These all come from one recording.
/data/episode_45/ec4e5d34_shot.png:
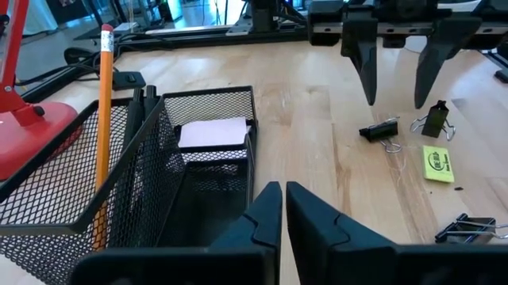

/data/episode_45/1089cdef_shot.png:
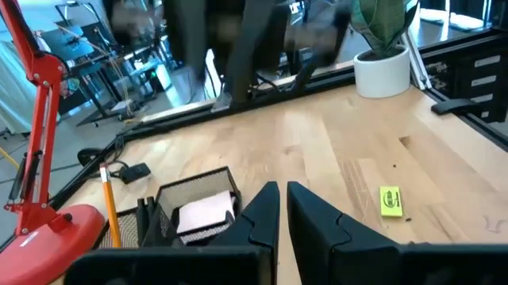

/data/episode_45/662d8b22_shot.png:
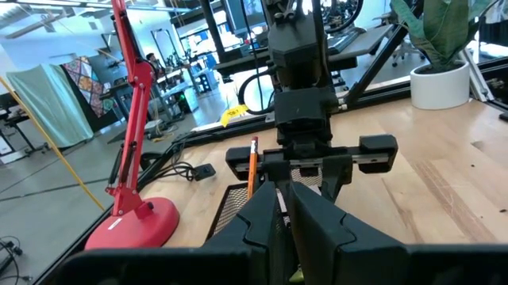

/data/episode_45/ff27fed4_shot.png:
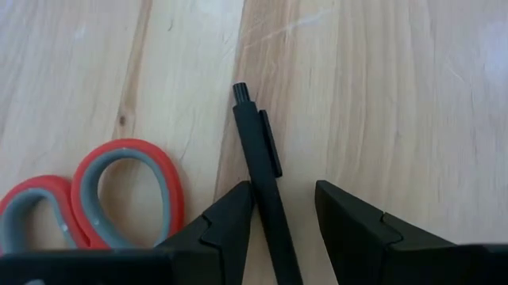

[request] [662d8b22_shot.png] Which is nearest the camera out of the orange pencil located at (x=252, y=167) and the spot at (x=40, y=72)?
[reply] Pretty sure it's the orange pencil located at (x=252, y=167).
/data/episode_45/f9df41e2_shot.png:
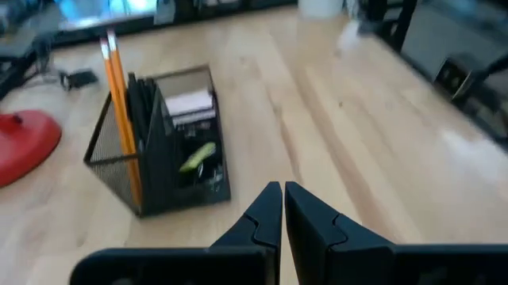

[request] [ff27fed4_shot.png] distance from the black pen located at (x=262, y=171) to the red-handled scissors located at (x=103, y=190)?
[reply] Around 59 mm.
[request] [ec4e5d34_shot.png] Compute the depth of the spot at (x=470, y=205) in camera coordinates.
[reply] Roughly 194 mm.
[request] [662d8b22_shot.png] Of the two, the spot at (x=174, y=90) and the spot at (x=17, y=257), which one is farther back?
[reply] It's the spot at (x=174, y=90).
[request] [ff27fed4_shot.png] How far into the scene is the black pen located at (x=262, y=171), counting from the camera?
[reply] 88 mm, roughly.
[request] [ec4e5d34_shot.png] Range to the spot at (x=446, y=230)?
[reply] Depth: 175 mm.
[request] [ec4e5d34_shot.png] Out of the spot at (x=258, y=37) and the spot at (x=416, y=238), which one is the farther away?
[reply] That's the spot at (x=258, y=37).
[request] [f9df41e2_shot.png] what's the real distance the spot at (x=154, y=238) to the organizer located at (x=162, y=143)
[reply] About 99 mm.
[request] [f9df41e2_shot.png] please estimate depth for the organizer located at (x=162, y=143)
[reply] Roughly 268 mm.
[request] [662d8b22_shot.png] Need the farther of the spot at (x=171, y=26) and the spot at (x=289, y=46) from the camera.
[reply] The spot at (x=171, y=26) is more distant.
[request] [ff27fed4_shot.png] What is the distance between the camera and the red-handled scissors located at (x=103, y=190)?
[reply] About 94 mm from the camera.
